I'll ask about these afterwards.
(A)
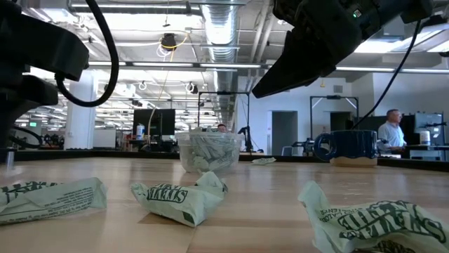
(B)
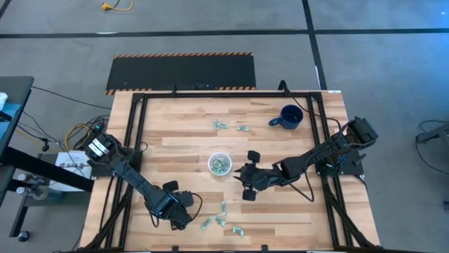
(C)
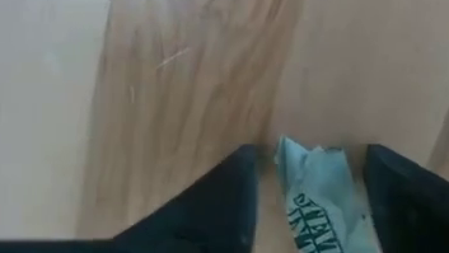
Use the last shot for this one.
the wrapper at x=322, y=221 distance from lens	10 cm
